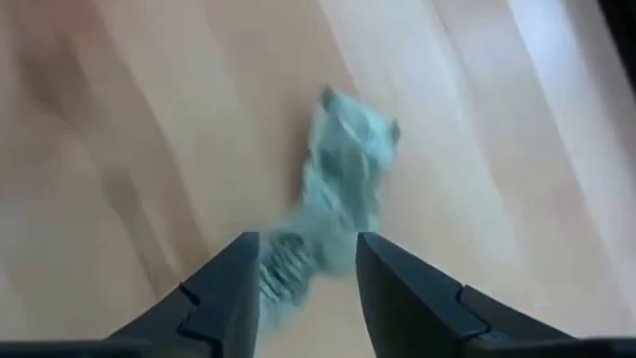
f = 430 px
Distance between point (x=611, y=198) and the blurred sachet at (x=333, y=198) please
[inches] Approx. 5.6 in
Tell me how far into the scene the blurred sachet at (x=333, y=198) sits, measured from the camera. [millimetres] Approx. 149 mm
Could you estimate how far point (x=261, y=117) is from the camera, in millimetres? Approx. 152 mm
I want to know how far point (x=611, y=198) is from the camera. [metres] Approx. 0.210 m
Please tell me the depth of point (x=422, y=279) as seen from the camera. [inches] Approx. 3.1 in
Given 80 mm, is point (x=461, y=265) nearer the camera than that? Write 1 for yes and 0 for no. 0
